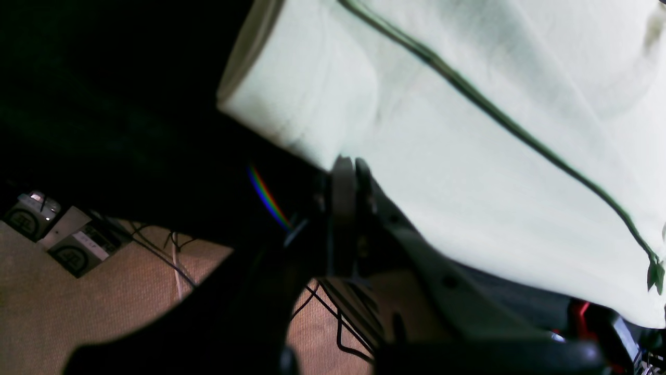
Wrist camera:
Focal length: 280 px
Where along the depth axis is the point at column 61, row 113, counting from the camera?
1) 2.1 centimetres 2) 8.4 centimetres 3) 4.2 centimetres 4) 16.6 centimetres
2)
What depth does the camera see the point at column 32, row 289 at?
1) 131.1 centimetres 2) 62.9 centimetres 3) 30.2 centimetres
2)
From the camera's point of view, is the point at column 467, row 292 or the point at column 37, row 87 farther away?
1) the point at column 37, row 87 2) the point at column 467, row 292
1)
